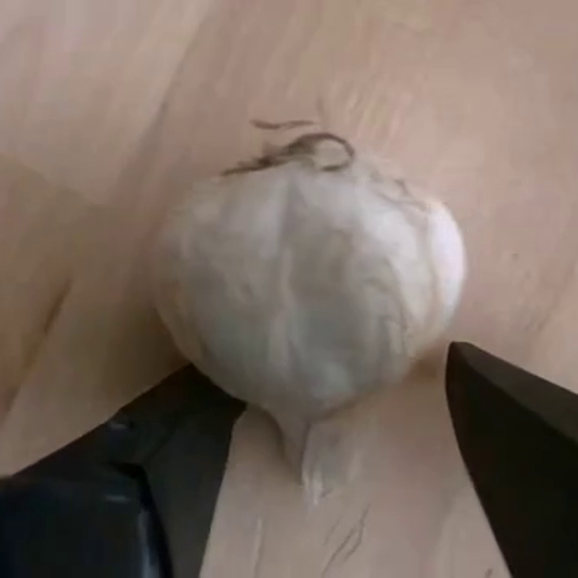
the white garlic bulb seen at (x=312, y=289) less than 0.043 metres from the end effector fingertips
Yes.

